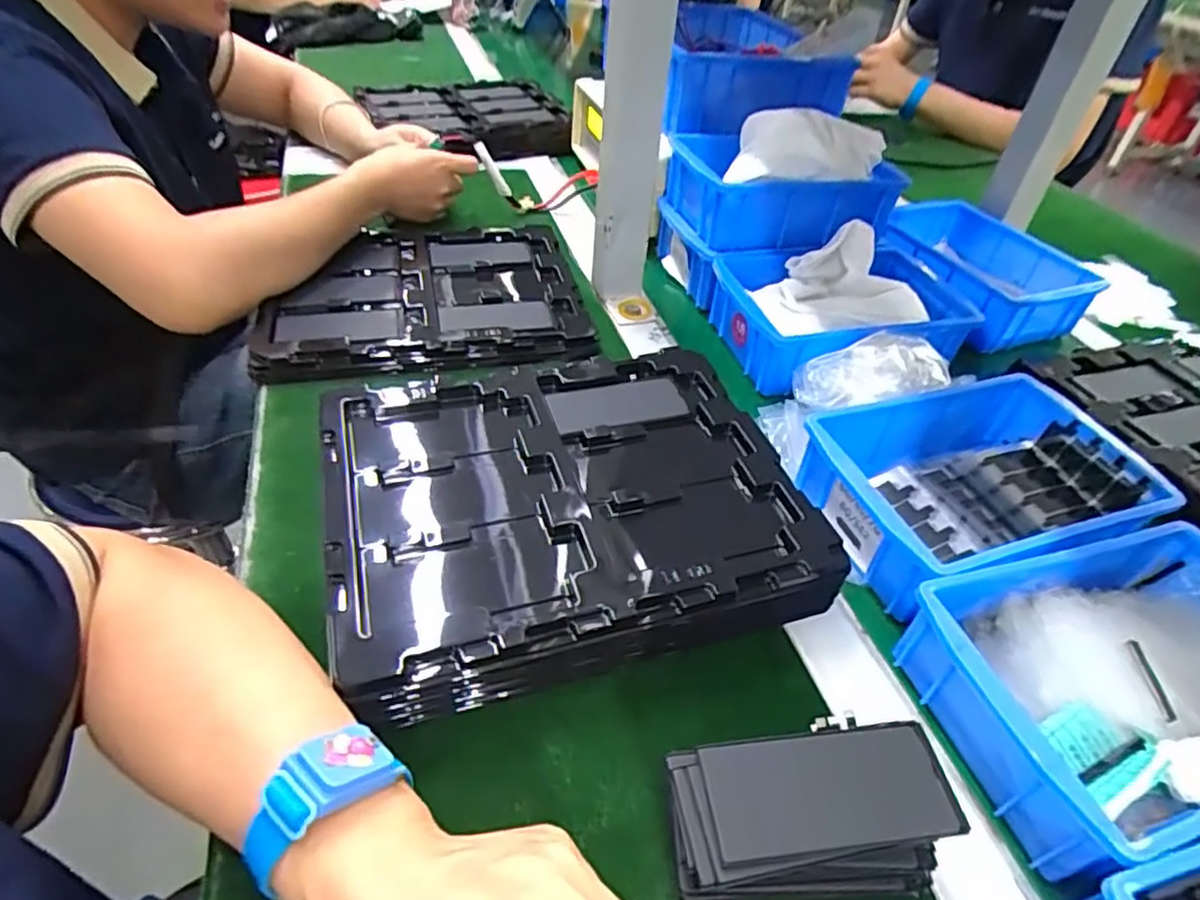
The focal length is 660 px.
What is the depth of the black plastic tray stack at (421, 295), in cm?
59.9
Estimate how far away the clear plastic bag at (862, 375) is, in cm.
50.1
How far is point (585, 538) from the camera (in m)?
0.391
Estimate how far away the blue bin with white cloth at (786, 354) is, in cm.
59.3
